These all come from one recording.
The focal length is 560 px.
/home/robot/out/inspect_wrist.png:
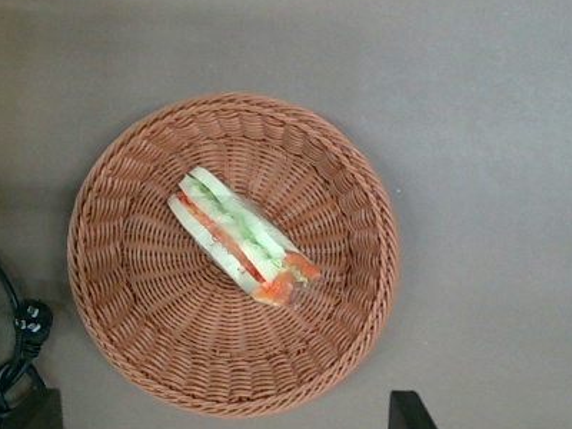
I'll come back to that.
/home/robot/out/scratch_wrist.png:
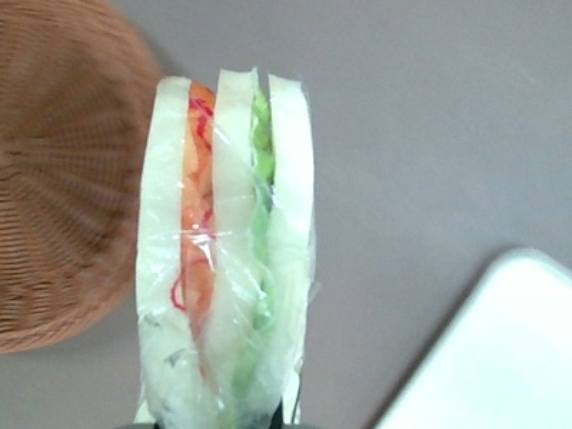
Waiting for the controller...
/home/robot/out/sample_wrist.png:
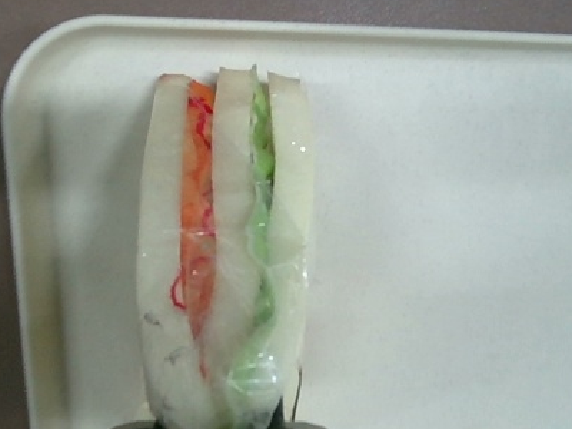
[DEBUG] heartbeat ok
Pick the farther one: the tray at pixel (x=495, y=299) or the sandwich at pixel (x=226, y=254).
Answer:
The tray, it's more distant.
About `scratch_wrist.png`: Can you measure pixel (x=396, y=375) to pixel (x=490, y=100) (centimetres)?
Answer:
About 24.2 centimetres, straight-line.
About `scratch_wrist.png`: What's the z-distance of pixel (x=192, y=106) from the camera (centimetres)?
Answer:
Roughly 14.6 centimetres from the viewpoint.
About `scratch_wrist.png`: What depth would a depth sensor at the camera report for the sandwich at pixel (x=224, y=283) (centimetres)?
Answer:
12.6 centimetres or so.
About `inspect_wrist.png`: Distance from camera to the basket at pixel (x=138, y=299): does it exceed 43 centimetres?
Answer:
Yes
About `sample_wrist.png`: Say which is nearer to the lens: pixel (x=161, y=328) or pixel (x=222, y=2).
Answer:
Pixel (x=161, y=328), I think.
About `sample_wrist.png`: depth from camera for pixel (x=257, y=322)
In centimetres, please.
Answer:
The camera is 12.6 centimetres from pixel (x=257, y=322).
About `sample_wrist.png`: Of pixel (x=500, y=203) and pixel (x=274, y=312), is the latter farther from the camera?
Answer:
No
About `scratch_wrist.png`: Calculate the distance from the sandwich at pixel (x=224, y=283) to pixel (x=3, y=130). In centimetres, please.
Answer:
I'd say 37.1 centimetres.
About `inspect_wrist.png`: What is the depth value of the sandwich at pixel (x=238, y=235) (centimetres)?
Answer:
Looks like 45.3 centimetres.
